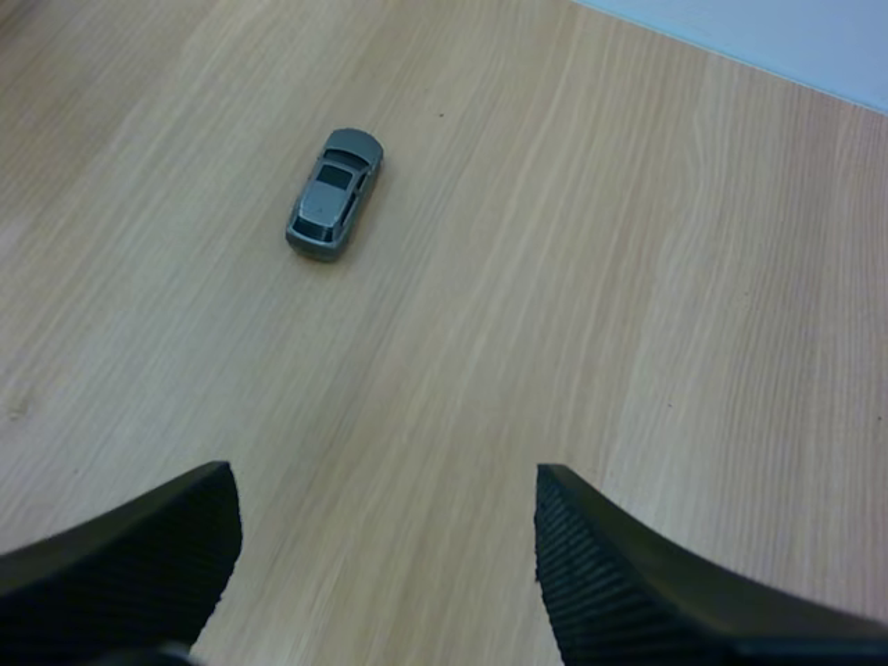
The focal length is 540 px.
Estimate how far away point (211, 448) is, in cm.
20.9
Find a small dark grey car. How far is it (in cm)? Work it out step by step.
Position in the image: (335, 194)
Opposite edges: (308, 181), (361, 205)
Span in pixels = sqrt((361 - 308)^2 + (205 - 181)^2) = 58 px
True span ≈ 2.4 cm
Depth = focal length * true span / span in pixels = 540 * 2.4 / 58 = 22.3 cm
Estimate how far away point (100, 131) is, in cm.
25.5
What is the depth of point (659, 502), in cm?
22.1
